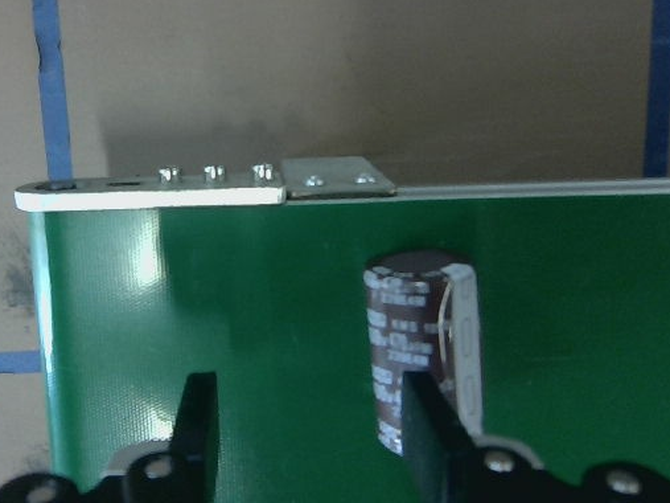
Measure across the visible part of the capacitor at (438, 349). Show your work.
Real size ≈ 3.1 cm
Endpoints: (371, 355), (478, 346)
Apparent size = √((478 - 371)² + (355 - 346)²) = 107 px
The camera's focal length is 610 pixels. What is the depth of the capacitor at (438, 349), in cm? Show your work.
Depth = focal length · real size / apparent size = 610 · 3.1 / 107 = 17.7 cm
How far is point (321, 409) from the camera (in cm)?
19.3
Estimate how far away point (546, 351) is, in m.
0.19
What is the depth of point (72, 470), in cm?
19.6
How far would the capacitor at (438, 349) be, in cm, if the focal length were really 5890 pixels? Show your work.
Depth = focal length · real size / apparent size = 5890 · 3.1 / 107 = 170.6 cm
